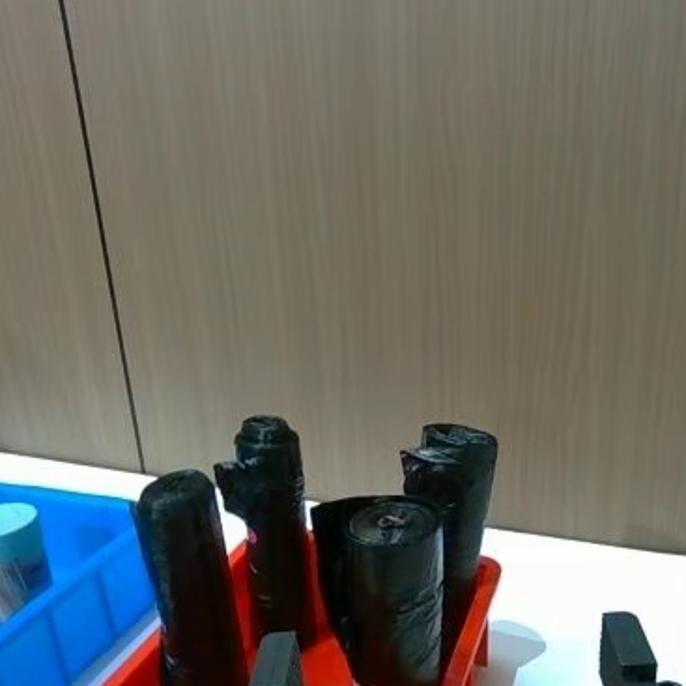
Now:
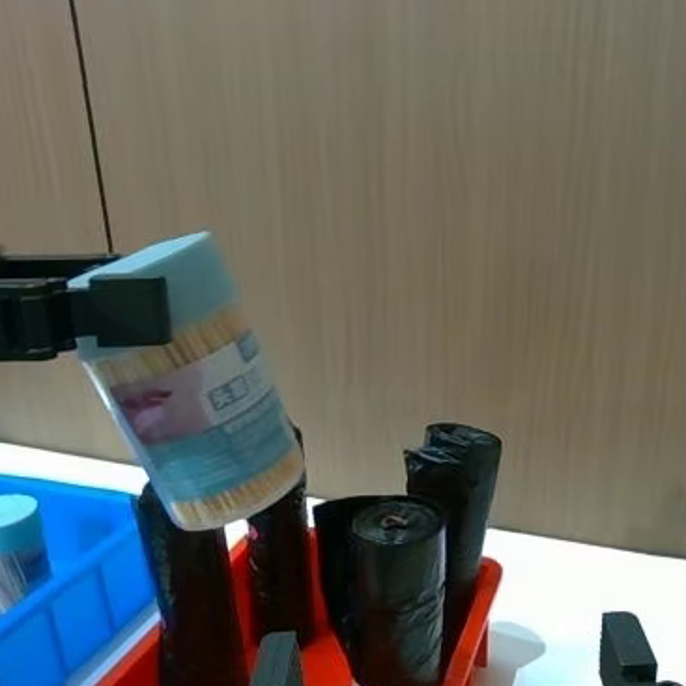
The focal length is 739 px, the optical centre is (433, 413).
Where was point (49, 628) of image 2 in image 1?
[50, 635]
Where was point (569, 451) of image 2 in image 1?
[566, 449]
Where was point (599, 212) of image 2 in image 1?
[591, 210]
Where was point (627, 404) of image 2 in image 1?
[623, 402]
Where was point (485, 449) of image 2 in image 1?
[481, 449]
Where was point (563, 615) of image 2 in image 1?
[563, 614]
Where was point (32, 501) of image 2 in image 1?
[32, 510]
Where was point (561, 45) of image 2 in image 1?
[550, 46]
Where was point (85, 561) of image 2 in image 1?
[85, 568]
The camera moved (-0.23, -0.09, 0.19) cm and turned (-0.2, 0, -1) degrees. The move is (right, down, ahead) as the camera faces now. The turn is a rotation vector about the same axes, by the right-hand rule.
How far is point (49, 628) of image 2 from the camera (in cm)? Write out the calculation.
Match in image 1: (50, 635)
Lens distortion: small
Corrected for the turn = (50, 635) rotated by (0.2, 0, 1) degrees = (47, 625)
Parallax in y = 625 − 628 = -3 px, too small to triangulate
Depth by eye ≈ 44.6 cm
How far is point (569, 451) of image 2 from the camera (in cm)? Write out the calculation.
Match in image 1: (566, 449)
Lens distortion: small
Corrected for the turn = (566, 449) rotated by (0.2, 0, 1) degrees = (565, 449)
Parallax in x = 565 − 569 = -4 px, too small to triangulate
Depth by eye ≈ 61.1 cm
